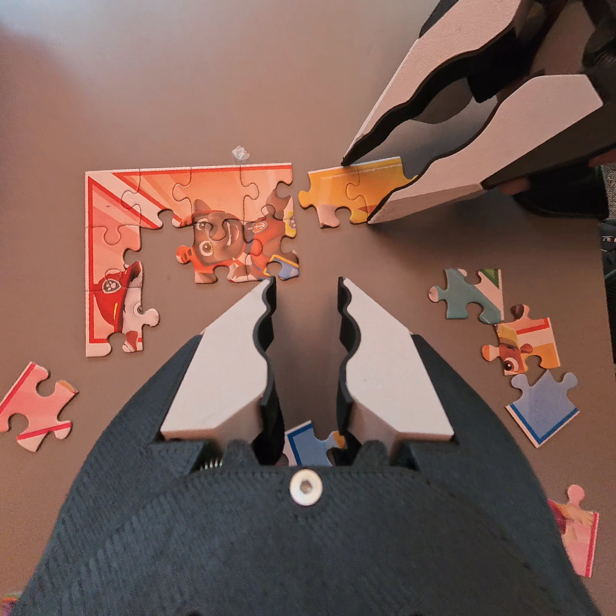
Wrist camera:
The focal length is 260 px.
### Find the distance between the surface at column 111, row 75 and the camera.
~17.3 cm

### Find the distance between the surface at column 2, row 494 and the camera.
~14.6 cm

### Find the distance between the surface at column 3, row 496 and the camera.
~14.6 cm

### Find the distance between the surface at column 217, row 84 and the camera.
~17.7 cm

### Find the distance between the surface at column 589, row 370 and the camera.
~17.1 cm

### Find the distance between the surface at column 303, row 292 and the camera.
~16.7 cm

